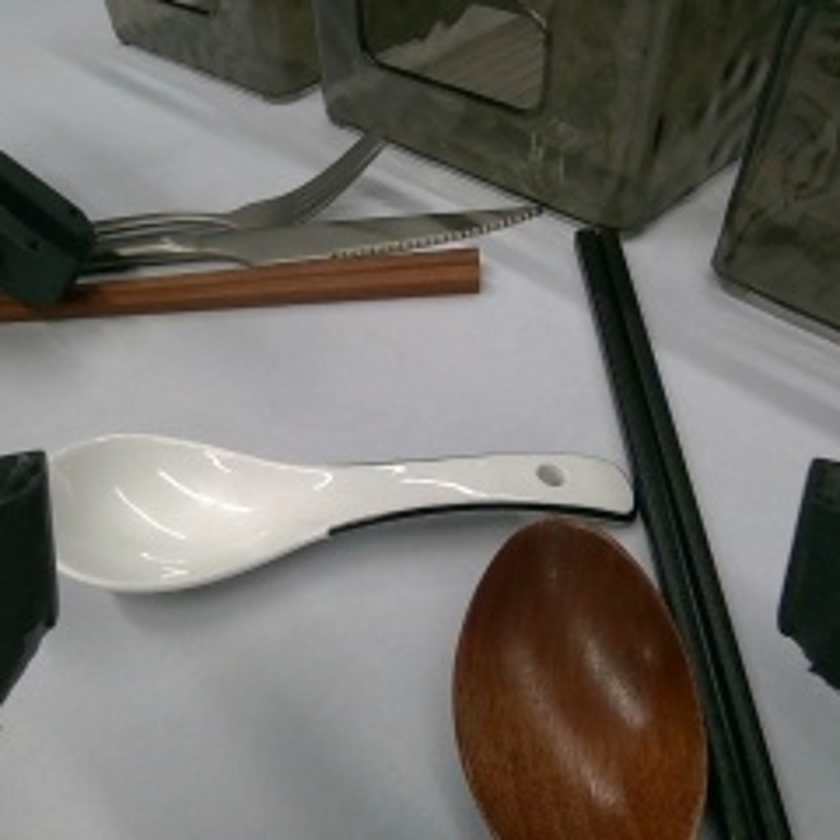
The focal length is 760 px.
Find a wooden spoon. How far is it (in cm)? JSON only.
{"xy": [579, 726], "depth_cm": 13.3}
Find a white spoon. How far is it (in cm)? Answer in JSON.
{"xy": [176, 512], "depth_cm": 17.0}
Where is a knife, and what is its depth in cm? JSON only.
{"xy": [369, 243], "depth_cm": 25.0}
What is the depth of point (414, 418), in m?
0.197
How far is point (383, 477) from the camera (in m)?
0.168
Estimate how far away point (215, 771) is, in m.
0.142
